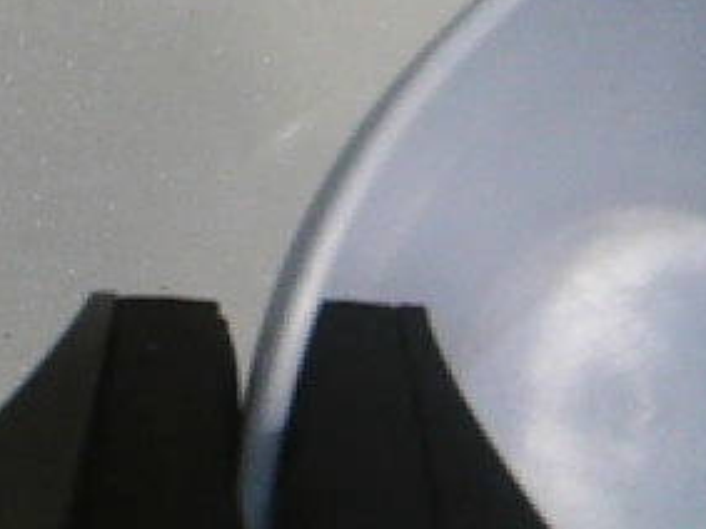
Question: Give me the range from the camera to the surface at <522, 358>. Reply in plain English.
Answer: It's 166 millimetres away.

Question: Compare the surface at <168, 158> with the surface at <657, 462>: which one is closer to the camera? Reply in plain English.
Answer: The surface at <657, 462>, it seems.

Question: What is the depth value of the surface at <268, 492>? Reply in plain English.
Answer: Maybe 99 millimetres.

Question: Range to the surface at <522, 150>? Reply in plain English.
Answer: Estimated at 147 millimetres.

